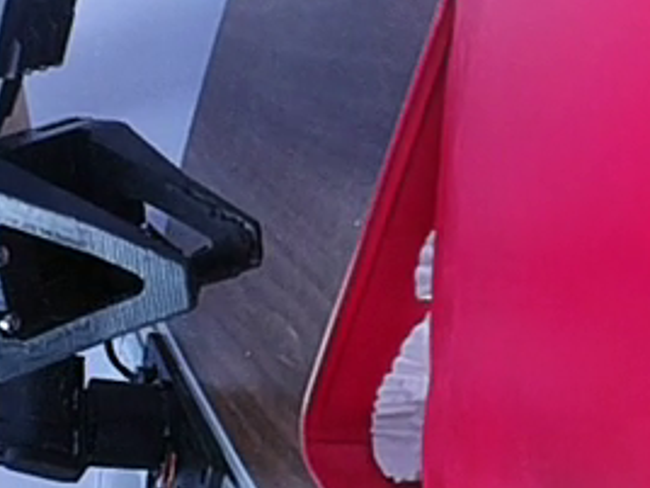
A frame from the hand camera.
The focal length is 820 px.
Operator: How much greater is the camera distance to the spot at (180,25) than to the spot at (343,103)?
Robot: About 283 mm
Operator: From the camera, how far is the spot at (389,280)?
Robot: About 262 mm
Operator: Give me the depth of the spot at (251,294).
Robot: About 494 mm
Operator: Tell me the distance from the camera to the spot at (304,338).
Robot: About 419 mm
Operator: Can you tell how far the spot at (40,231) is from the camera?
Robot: About 229 mm
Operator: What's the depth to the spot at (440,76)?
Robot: About 237 mm
